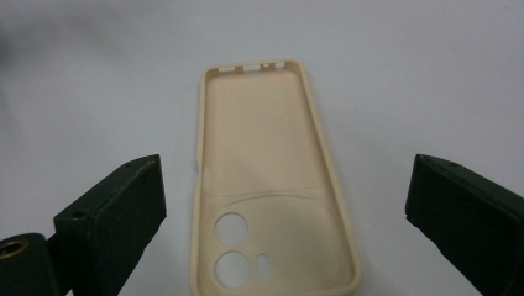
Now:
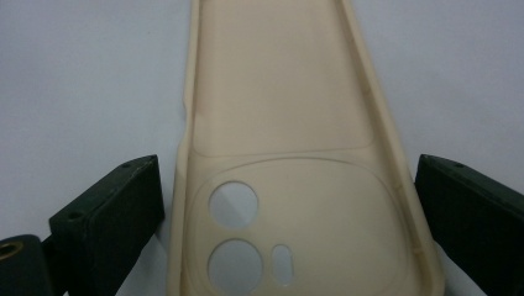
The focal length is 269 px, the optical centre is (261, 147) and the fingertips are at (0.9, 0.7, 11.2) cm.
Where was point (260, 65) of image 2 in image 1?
[247, 131]
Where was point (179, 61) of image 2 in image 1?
[190, 128]
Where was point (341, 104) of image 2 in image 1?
[303, 158]
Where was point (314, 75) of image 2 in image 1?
[285, 138]
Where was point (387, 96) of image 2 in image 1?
[334, 153]
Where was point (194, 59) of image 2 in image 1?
[201, 127]
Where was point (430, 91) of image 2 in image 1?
[364, 149]
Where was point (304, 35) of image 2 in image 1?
[278, 109]
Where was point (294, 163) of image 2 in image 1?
[270, 200]
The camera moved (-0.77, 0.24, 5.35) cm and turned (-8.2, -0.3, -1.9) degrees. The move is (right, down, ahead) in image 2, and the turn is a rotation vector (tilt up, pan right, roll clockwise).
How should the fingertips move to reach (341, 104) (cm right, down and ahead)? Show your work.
Same point in image 1: (303, 158)
Lens distortion: small
Without the rotation = (303, 158) rotated by (8.2, 0.3, 1.9) degrees = (305, 121)
Parallax in x = 305 − 341 = -36 px
Pixels from centre = 305 − 261 = 44 px
Depth = (focal length × move right − pixels from centre × move ahead) ÷ parallax = (269 × (-0.77) − 44 × 5.35) ÷ (-36) = (-207.13 − 235.4) ÷ (-36) = -442.53 ÷ (-36) = 12.3 cm
Right of the camera = (x − centre x) × depth ÷ focal length = (341 − 261) × 12.3 ÷ 269 = 3.7 cm
Down from the camera = (y − centre y) × depth ÷ focal length = (104 − 147) × 12.3 ÷ 269 = -2.0 cm
Offset = (right, down, depth) − fingertips = (3.7, -2.0, 12.3) − (0.9, 0.7, 11.2) = (2.8, -2.7, 1.1) cm
Between the fingers? no
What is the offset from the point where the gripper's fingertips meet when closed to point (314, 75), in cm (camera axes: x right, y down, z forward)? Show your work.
Same point in image 1: (285, 138)
Lens distortion: small
Without the rotation = (285, 138) rotated by (8.2, 0.3, 1.9) degrees = (288, 100)
Parallax in x = 288 − 314 = -26 px
Pixels from centre = 288 − 261 = 27 px
Depth = (focal length × move right − pixels from centre × move ahead) ÷ parallax = (269 × (-0.77) − 27 × 5.35) ÷ (-26) = (-207.13 − 144.45) ÷ (-26) = -351.58 ÷ (-26) = 13.5 cm
Right of the camera = (x − centre x) × depth ÷ focal length = (314 − 261) × 13.5 ÷ 269 = 2.7 cm
Down from the camera = (y − centre y) × depth ÷ focal length = (75 − 147) × 13.5 ÷ 269 = -3.6 cm
Offset = (right, down, depth) − fingertips = (2.7, -3.6, 13.5) − (0.9, 0.7, 11.2) = (1.8, -4.3, 2.3) cm
Between the fingers? no
